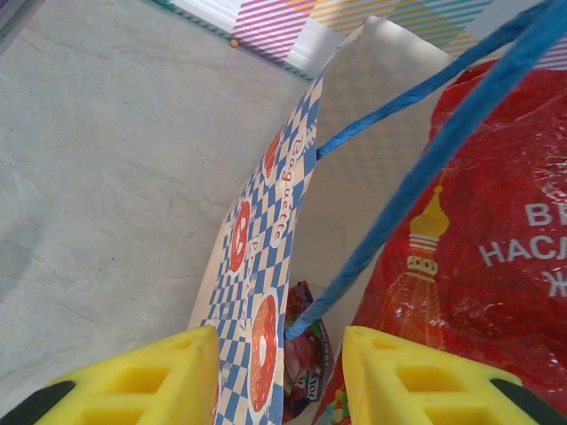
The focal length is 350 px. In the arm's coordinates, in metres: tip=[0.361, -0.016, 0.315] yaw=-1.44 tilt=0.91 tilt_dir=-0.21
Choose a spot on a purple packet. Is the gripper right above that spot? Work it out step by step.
Purple packet: at (310, 355)
Where the gripper would land: (164, 354)
Gap right in the picture ~ 0.140 m
Gap up in the picture ~ -0.002 m
Picture right, in the arm's axes = (cos(yaw), sin(yaw)) = (cos(-1.44), sin(-1.44)) = (0.130, -0.991)
Picture up, in the arm's axes = (-sin(yaw), cos(yaw)) = (0.991, 0.130)
Move = gap right * picture right + gap up * picture up = 0.140 * (0.130, -0.991) + (-0.002) * (0.991, 0.130) = (0.016, -0.139) m
Target = tip + move = (0.361, -0.016) + (0.016, -0.139) = (0.377, -0.155) m
Distance to move = sqrt(0.016**2 + (-0.139)**2) = 0.140 m
Lined up (within 0.02 m)? 0.140 >= 0.02, so no
